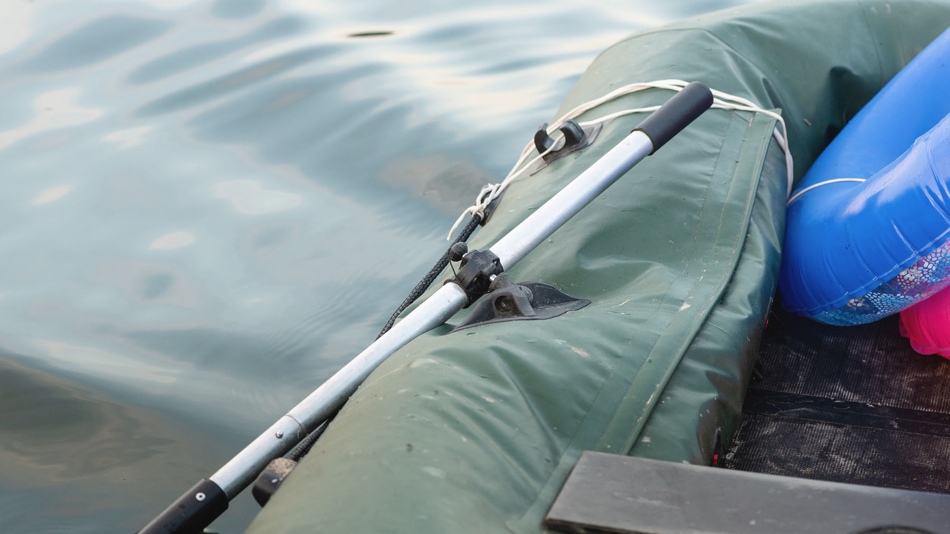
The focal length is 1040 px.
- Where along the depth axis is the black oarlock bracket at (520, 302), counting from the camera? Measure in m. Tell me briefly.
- About 1.27m from the camera.
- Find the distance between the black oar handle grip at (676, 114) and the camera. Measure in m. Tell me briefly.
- 1.47m from the camera.
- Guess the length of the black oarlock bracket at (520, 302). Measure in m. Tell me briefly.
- Roughly 0.17m at its longest.
